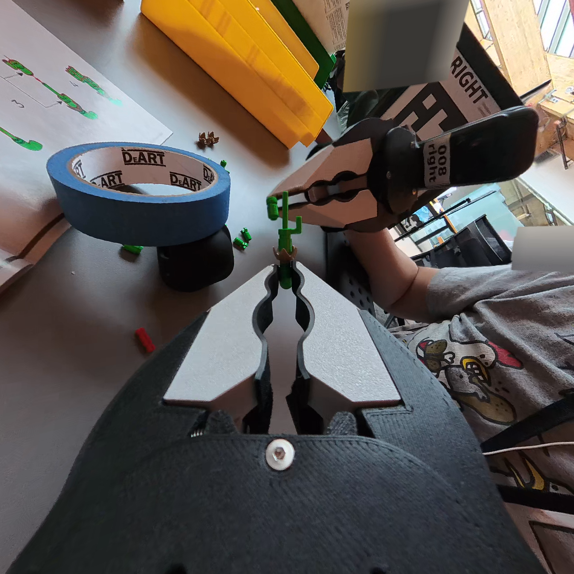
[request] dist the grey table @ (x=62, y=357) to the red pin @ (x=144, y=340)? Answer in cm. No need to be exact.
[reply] 4 cm
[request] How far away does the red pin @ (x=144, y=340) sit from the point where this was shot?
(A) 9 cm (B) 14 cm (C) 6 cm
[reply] (B)
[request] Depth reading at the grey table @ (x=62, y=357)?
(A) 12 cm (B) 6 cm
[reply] (A)
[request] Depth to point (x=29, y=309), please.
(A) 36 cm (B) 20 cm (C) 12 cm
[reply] (C)
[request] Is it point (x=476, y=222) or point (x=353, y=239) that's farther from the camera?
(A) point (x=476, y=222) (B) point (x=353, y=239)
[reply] (A)
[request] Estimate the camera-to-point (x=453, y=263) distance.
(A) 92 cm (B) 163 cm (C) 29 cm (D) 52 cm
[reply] (B)
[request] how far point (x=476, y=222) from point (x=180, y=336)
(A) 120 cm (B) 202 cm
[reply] (B)
